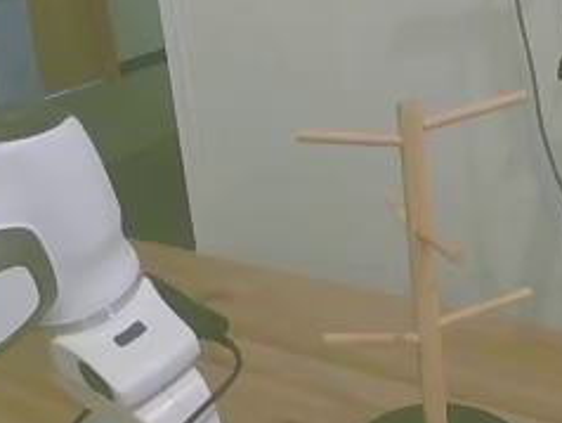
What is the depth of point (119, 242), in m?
0.604
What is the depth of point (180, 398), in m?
0.583
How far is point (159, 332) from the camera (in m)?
0.593
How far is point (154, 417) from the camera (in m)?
0.574
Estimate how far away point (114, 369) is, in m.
0.573
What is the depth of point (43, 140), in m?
0.553
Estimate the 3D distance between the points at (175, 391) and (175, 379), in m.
0.008
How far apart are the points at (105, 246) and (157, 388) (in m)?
0.093
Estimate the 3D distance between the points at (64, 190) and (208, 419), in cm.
17.4
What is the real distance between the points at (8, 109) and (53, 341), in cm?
15.1
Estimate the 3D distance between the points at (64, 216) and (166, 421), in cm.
14.2
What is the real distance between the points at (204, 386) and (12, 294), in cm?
14.0
